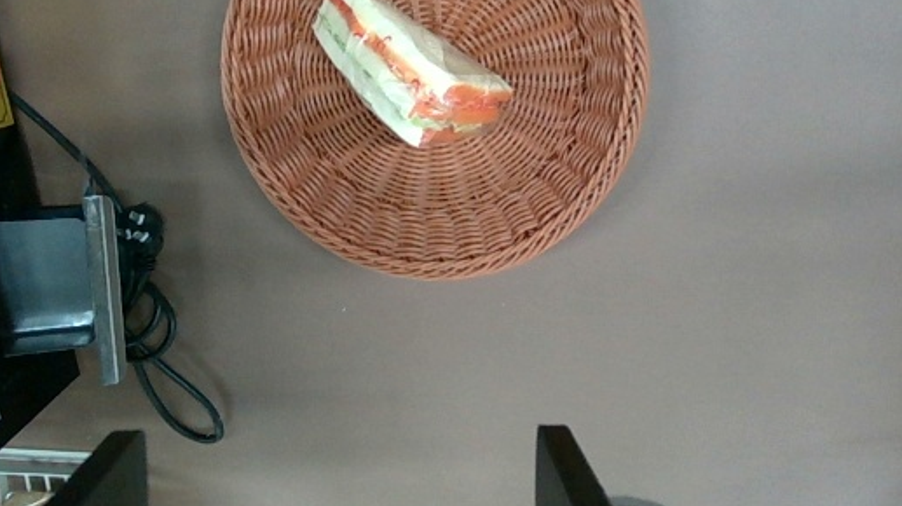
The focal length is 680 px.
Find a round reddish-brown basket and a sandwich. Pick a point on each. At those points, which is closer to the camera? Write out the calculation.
Round reddish-brown basket: at (573, 178), depth ≈ 48.6 cm
Sandwich: at (402, 61), depth ≈ 41.7 cm
Depths: 41.7 < 48.6
Closer: sandwich
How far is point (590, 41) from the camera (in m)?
0.480
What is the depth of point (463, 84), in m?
0.415
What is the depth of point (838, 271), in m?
0.530
